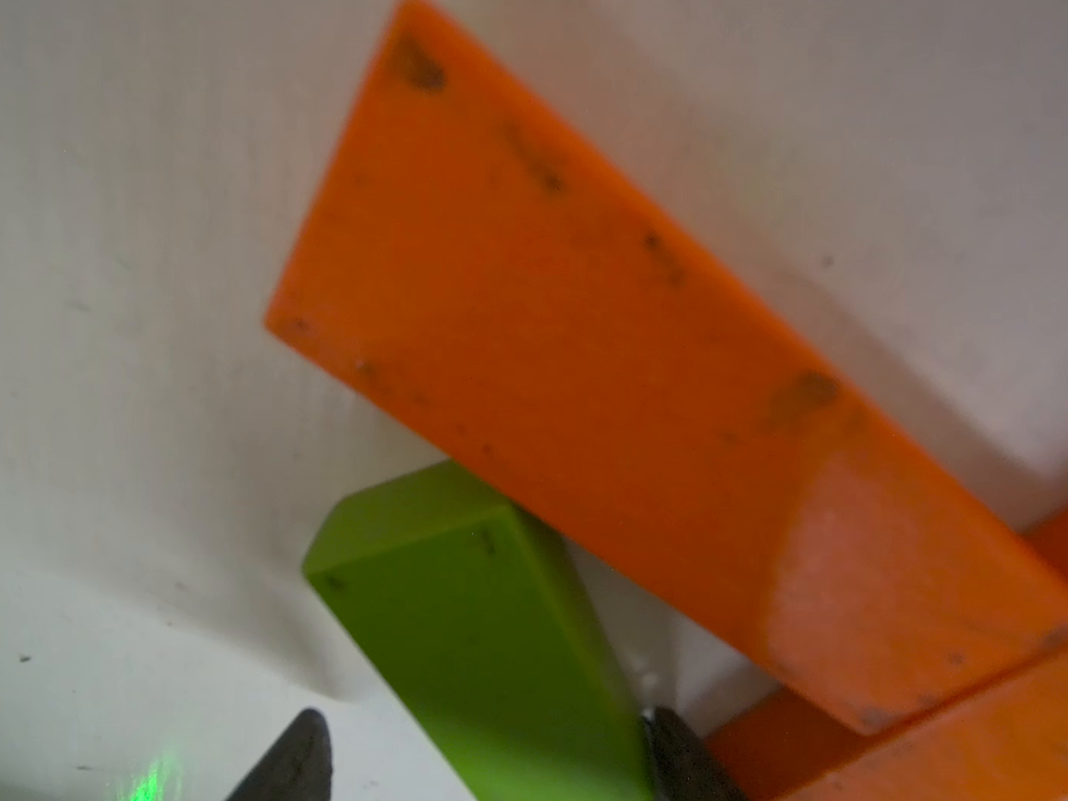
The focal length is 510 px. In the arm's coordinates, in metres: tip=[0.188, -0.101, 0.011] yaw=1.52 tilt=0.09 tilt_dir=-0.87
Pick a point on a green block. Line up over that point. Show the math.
Green block: at (472, 643)
Going straight down, the gripper lands at: (489, 738)
Gap right in the image ~ -0.002 m
Gap up in the image ~ 0.037 m
Image right, in the arm's axes = (cos(yaw), sin(yaw)) = (cos(1.52), sin(1.52)) = (0.051, 0.999)
Image up, in the arm's axes = (-sin(yaw), cos(yaw)) = (-0.999, 0.051)
Move = gap right * image right + gap up * image up = -0.002 * (0.051, 0.999) + 0.037 * (-0.999, 0.051) = (-0.037, 0.000) m
New position = tip + move = (0.188, -0.101) + (-0.037, 0.000) = (0.151, -0.101) m
Length of the move = sqrt((-0.037)**2 + 0.000**2) = 0.037 m
Lined up before moving (within 0.02 m)? 0.037 >= 0.02, so no
